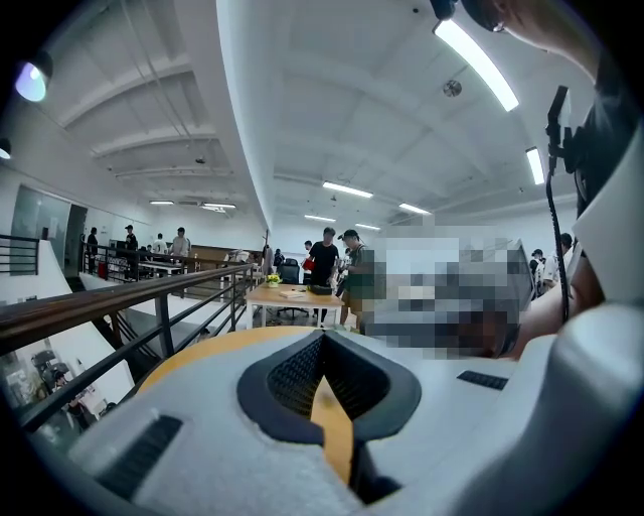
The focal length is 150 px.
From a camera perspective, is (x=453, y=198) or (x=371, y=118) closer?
(x=371, y=118)

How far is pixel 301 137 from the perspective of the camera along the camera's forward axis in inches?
107.53

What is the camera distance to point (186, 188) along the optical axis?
14.142 ft

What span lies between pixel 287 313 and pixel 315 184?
3617mm

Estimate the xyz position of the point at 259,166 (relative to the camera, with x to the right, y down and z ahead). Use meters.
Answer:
(-0.976, -1.356, 2.042)

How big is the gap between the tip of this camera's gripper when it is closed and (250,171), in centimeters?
205.6

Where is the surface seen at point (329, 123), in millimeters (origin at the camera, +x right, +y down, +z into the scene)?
(123, -2465, 2323)

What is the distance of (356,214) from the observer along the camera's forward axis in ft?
21.940

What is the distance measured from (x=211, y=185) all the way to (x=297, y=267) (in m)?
4.322

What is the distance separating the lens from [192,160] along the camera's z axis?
3.013 meters

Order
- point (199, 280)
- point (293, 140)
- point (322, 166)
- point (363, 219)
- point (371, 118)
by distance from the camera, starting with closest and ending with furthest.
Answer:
point (199, 280) < point (371, 118) < point (293, 140) < point (322, 166) < point (363, 219)

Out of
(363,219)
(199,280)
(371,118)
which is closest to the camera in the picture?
(199,280)

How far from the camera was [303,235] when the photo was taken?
21.606 feet

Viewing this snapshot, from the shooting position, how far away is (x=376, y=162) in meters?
3.288

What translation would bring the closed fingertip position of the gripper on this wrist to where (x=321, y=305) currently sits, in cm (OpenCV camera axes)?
(-2.2, 44.8, 135.6)

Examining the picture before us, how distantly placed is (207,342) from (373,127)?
3.599 m

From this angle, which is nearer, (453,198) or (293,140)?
(293,140)

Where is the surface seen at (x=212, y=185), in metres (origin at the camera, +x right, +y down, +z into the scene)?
(-3.815, -2.408, 4.343)

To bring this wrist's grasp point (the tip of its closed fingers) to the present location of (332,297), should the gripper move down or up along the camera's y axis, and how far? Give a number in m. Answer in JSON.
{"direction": "down", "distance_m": 0.450}

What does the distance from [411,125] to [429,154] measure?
95.8cm

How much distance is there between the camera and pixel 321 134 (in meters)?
2.626

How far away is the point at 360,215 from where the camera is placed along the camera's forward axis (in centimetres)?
670.8

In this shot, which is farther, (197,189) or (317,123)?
(197,189)

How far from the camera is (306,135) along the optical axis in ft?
8.741

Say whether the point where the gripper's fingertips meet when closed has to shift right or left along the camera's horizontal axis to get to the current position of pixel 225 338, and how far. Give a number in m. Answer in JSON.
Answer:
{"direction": "left", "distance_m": 0.459}

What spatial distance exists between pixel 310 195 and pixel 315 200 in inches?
16.05

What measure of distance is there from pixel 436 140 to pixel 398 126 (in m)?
0.862
